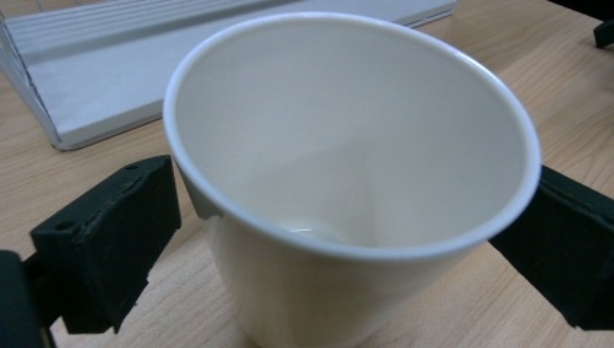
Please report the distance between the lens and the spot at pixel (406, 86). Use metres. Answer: Close to 0.098m.
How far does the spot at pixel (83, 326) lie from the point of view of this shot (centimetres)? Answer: Depth: 6.1cm.
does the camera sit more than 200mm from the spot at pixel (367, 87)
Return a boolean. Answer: False
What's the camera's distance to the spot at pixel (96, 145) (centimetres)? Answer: Looks like 18.2cm.
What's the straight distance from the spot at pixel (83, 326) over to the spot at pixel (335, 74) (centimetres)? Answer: Roughly 9.2cm.
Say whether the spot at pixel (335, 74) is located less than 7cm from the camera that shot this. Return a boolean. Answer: False
